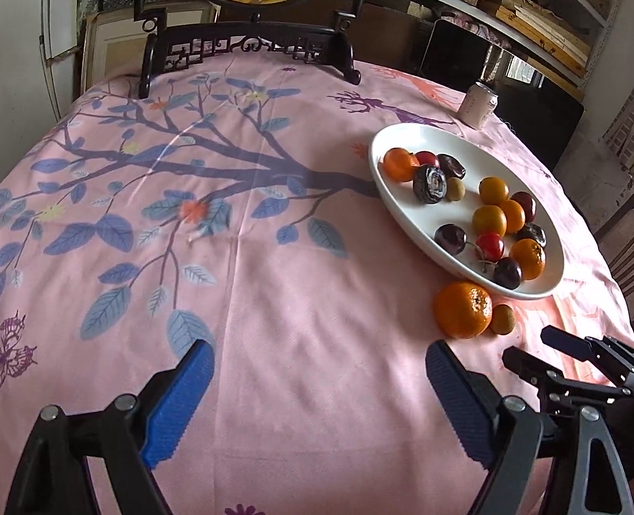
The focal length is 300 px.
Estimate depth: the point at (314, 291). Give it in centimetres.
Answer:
20.5 cm.
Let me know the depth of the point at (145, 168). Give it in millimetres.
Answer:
249 mm.
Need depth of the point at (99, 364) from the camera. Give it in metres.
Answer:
0.137 m.
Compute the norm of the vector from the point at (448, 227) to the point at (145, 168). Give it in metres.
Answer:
0.286 m.
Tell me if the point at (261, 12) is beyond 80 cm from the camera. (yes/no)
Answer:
No.
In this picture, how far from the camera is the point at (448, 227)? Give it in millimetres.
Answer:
232 mm.
